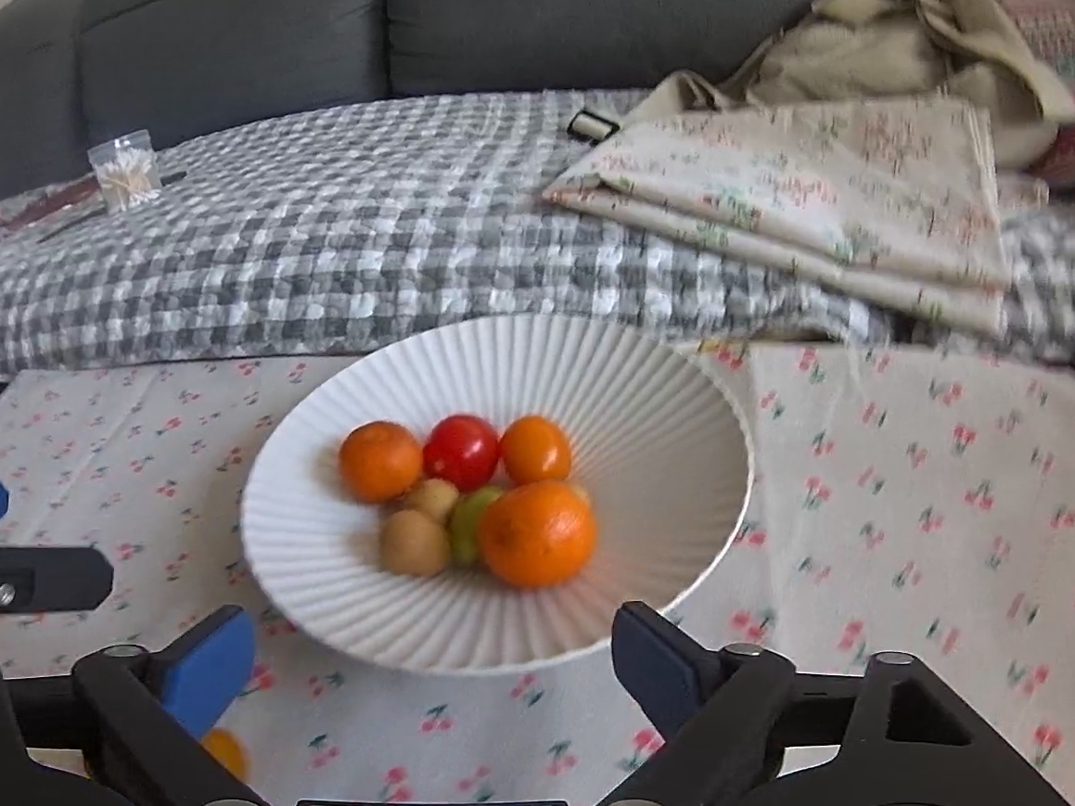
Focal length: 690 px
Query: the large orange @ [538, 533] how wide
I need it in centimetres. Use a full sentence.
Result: The breadth of the large orange @ [538, 533] is about 4.3cm.
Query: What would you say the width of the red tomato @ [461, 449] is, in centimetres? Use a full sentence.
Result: The red tomato @ [461, 449] has a width of 3.2cm.
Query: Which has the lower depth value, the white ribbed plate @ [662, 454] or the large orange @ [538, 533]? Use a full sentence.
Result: Between the white ribbed plate @ [662, 454] and the large orange @ [538, 533], the lens is nearest to the large orange.
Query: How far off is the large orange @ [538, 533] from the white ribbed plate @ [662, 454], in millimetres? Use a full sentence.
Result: The direct distance between the white ribbed plate @ [662, 454] and the large orange @ [538, 533] works out to 81mm.
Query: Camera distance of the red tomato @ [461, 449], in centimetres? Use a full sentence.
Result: Measured from the camera, the red tomato @ [461, 449] is 30.0cm away.
